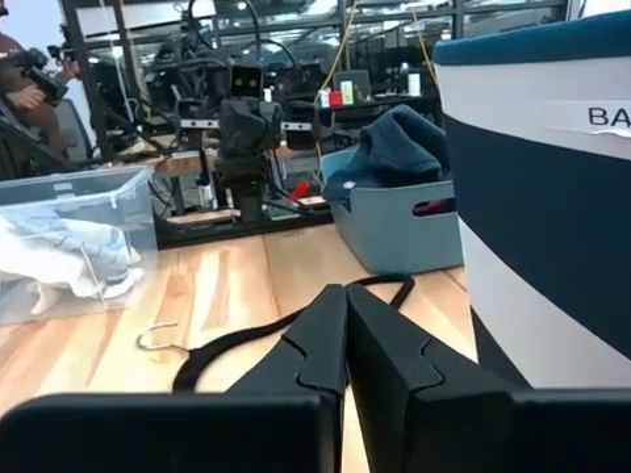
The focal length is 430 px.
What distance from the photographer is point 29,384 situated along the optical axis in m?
0.40

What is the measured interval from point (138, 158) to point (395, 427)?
6.228 feet

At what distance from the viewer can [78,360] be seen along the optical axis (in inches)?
17.02

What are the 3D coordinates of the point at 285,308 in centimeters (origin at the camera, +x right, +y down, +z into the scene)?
(-3.4, 8.3, 49.5)

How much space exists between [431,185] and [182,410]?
47.4 cm

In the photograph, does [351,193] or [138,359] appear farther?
[351,193]

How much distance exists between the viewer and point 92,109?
1.78m

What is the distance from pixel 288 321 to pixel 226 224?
1.168ft

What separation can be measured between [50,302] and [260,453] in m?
0.58

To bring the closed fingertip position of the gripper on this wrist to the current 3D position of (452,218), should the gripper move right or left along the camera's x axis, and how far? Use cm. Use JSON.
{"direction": "right", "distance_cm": 15.1}

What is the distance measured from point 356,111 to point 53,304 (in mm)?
4210

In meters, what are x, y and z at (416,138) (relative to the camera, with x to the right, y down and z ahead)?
(0.120, -0.117, 0.514)

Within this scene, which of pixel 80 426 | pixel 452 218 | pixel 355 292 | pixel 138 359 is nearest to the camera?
pixel 80 426

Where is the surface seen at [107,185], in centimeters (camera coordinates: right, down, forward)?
(-31.2, -7.6, 63.6)

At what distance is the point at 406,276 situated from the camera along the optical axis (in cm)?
52.8

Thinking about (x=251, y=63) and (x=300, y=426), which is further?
(x=251, y=63)

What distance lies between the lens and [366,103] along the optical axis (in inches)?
168.42

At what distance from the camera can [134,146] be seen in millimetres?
1924

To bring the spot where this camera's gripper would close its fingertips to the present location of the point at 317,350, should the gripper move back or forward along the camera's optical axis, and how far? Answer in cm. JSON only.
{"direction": "back", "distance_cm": 3.9}

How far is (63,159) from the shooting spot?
64.8 centimetres

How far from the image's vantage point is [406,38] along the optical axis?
405.1 cm

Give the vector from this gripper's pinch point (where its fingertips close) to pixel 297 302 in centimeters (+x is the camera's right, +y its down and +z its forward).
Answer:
(-3.0, 5.9, 39.3)

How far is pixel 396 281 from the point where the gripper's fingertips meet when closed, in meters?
0.43

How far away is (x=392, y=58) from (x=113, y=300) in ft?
13.59

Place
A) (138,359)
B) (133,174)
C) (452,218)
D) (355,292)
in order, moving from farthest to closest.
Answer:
(133,174) → (452,218) → (138,359) → (355,292)

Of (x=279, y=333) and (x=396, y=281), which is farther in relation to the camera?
(x=396, y=281)

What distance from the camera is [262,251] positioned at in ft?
2.20
